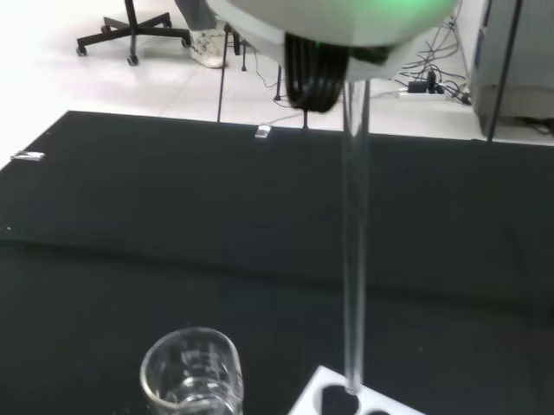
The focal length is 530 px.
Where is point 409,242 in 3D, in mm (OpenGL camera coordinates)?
(152, -40, -620)

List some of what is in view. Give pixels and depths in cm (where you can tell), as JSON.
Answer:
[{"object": "rod", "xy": [353, 259]}, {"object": "rack", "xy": [342, 399], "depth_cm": 36.2}, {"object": "beaker", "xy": [191, 377]}]

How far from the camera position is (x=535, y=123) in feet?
7.280

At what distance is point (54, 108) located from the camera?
2.447m

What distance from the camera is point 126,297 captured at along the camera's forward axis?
1.834ft

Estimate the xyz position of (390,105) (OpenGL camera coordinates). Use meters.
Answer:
(0.521, 0.485, -2.481)

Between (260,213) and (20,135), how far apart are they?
193.8 cm

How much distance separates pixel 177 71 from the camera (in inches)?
108.80

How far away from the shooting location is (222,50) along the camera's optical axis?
281.4 cm

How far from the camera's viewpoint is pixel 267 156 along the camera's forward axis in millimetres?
780

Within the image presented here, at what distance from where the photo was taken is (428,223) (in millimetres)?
647

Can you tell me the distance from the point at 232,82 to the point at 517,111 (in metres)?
1.317

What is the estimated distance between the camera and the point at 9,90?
8.564ft

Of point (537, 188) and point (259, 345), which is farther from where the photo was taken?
point (537, 188)

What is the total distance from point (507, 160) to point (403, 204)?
193mm

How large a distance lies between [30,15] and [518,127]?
121.34 inches

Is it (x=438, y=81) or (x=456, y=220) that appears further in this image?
(x=438, y=81)

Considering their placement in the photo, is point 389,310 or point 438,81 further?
point 438,81
